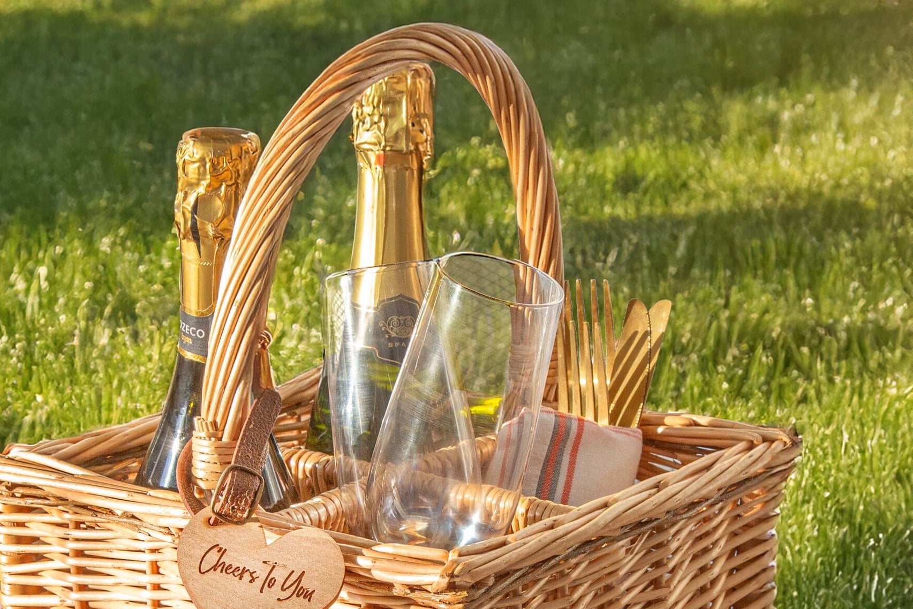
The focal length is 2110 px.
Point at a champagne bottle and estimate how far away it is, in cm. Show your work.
Pixel: (387, 227)
Opposite edges: (365, 456), (409, 68)
Size in the image = √((409 − 365)² + (456 − 68)²) = 390 px
Physical size ≈ 18.2 cm
Depth = focal length × physical size ÷ size in the image = 2110 × 18.2 ÷ 390 = 98.5 cm
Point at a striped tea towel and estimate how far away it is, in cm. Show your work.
Pixel: (568, 459)
Opposite edges: (493, 457), (639, 459)
Size in the image = √((639 − 493)² + (459 − 457)²) = 146 px
Physical size ≈ 7.0 cm
Depth = focal length × physical size ÷ size in the image = 2110 × 7.0 ÷ 146 = 101.2 cm
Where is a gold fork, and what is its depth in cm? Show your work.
Pixel: (609, 358)
Opposite edges: (598, 422), (608, 282)
Size in the image = √((608 − 598)² + (422 − 282)²) = 140 px
Physical size ≈ 7.0 cm
Depth = focal length × physical size ÷ size in the image = 2110 × 7.0 ÷ 140 = 105.5 cm
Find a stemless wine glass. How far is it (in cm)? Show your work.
Pixel: (464, 404)
Opposite edges: (422, 541), (507, 262)
Size in the image = √((507 − 422)² + (541 − 262)²) = 292 px
Physical size ≈ 12.5 cm
Depth = focal length × physical size ÷ size in the image = 2110 × 12.5 ÷ 292 = 90.3 cm
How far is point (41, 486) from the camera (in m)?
0.909
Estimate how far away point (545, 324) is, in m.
0.904
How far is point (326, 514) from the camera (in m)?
0.903
